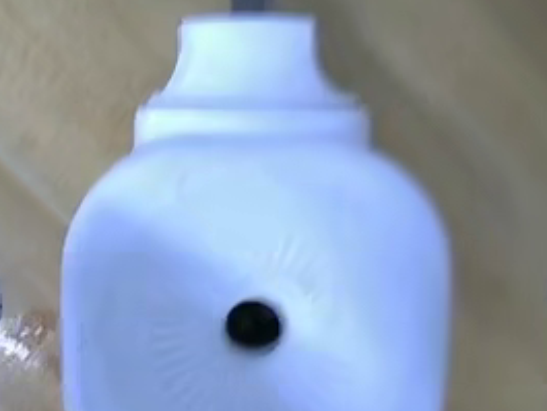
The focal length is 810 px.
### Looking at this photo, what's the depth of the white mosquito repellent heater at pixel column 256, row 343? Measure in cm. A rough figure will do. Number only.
10

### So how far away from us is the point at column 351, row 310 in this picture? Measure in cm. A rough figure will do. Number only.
10

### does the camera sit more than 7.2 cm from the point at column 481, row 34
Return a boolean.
True

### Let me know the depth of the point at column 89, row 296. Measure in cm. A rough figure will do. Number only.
10

